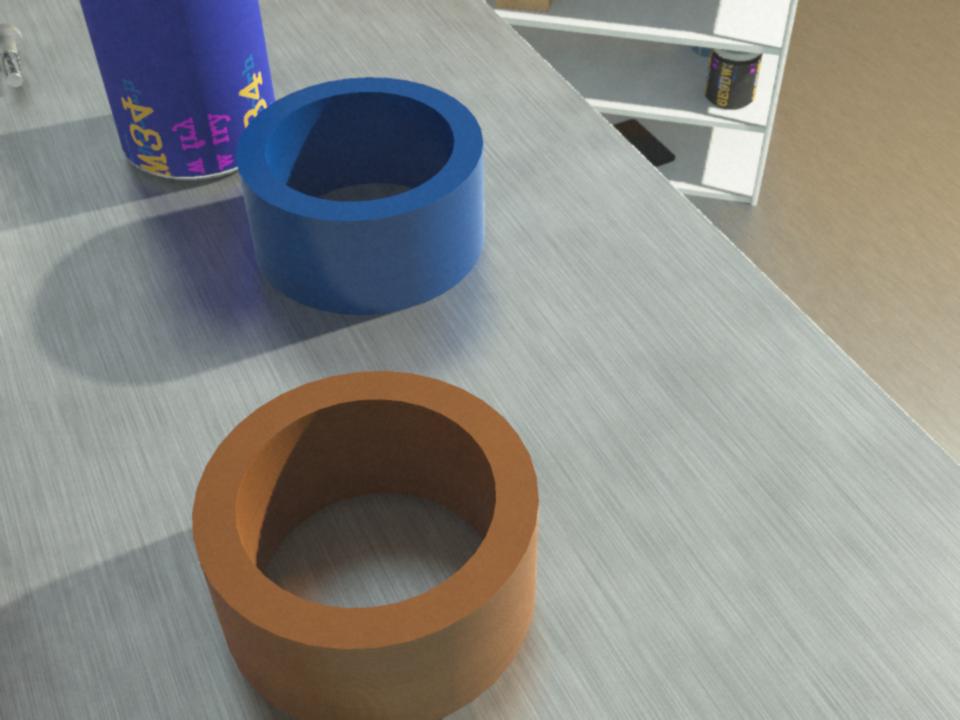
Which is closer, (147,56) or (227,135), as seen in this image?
(147,56)

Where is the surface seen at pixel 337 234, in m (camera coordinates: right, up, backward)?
(-0.054, 0.047, -0.425)

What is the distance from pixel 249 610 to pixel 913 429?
246 mm

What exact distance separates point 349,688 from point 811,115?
204.6 cm

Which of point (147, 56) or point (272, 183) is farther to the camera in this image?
point (147, 56)

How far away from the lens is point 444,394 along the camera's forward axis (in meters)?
0.358

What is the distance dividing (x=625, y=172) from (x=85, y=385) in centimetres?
25.3

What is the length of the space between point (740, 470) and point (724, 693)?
8.7 cm

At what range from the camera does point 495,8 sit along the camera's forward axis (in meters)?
1.862

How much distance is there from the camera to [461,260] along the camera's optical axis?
461 millimetres

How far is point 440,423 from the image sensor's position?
1.168 ft

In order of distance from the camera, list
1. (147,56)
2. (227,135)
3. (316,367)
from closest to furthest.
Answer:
(316,367) < (147,56) < (227,135)

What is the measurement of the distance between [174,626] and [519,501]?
11.9 centimetres

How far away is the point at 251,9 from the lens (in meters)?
0.485

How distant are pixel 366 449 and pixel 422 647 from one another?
90 millimetres

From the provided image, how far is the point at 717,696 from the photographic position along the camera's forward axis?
1.103 feet

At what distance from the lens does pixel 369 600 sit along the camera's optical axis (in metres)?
0.361

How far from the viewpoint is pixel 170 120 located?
491 mm

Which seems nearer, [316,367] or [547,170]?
[316,367]

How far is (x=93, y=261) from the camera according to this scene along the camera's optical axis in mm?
480

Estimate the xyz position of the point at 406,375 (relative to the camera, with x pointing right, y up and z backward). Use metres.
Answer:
(-0.024, -0.005, -0.364)

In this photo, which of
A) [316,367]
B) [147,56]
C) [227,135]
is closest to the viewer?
[316,367]

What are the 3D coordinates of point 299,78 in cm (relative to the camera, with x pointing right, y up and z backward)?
(-9.2, 14.4, -57.9)
